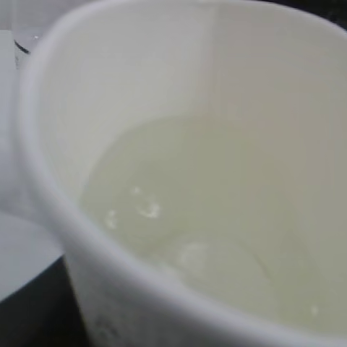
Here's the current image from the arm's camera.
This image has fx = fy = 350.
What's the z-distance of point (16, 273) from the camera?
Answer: 20.3 cm.
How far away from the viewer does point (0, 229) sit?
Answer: 22.3 cm.
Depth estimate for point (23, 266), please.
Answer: 20.7 cm.
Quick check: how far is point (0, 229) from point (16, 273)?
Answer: 3.4 cm.
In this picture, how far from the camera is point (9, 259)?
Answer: 20.9 cm.
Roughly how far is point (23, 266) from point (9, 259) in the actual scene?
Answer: 0.9 cm.
